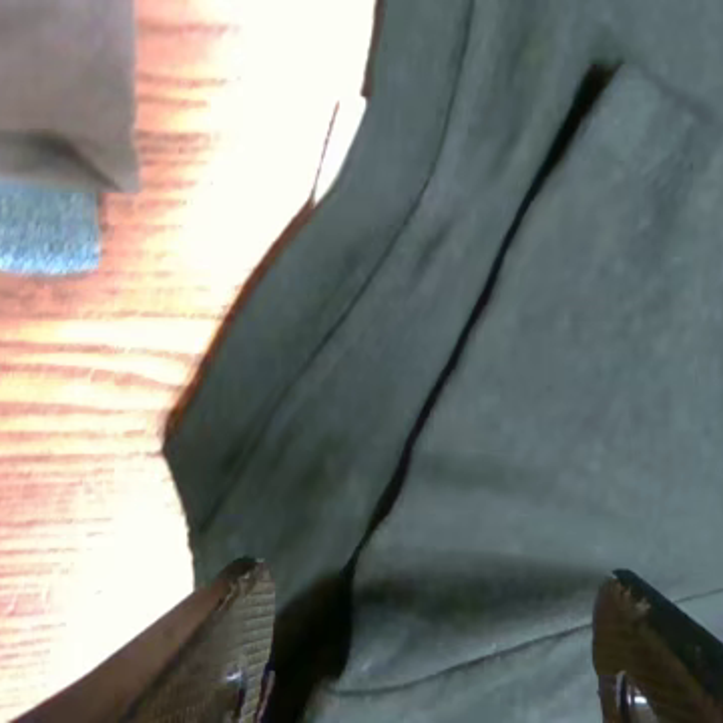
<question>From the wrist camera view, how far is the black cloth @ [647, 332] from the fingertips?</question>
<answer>121 millimeters.</answer>
